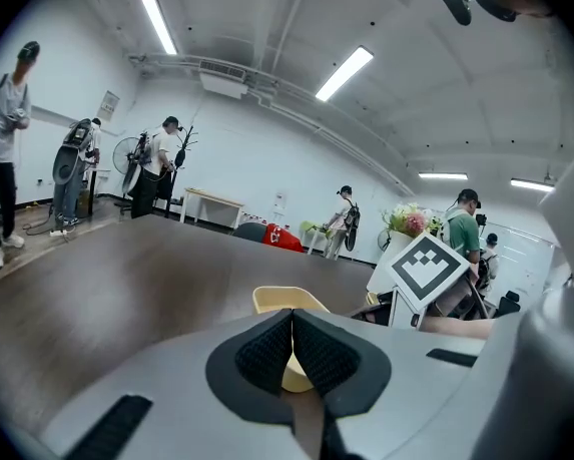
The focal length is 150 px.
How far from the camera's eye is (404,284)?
0.391 ft

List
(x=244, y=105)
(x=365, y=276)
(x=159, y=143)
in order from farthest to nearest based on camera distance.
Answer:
1. (x=244, y=105)
2. (x=159, y=143)
3. (x=365, y=276)

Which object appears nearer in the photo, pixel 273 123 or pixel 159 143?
pixel 159 143

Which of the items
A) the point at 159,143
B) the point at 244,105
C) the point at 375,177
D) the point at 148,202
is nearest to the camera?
the point at 159,143

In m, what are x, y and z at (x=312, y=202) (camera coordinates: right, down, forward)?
(0.591, -0.643, 3.531)

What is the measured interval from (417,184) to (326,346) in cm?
591.0

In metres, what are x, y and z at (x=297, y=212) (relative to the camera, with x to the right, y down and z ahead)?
(0.231, -0.395, 3.473)

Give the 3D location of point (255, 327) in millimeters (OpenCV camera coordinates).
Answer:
(-18, 57, 79)

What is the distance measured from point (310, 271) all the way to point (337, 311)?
20.4 cm

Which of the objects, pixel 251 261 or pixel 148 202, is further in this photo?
pixel 148 202

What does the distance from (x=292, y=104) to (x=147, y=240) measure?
12.039ft

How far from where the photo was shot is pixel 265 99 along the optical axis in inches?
95.73

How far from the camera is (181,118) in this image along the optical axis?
240.7 cm

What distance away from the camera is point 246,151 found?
2.947 meters

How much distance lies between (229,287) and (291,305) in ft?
0.426

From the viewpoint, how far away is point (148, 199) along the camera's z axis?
163.2 centimetres

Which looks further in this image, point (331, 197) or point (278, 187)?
point (331, 197)

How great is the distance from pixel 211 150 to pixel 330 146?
269.5cm

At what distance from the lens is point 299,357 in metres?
0.089

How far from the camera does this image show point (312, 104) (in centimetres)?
279.4

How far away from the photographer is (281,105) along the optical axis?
2462mm

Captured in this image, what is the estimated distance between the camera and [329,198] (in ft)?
11.928

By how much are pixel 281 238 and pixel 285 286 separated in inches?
22.34
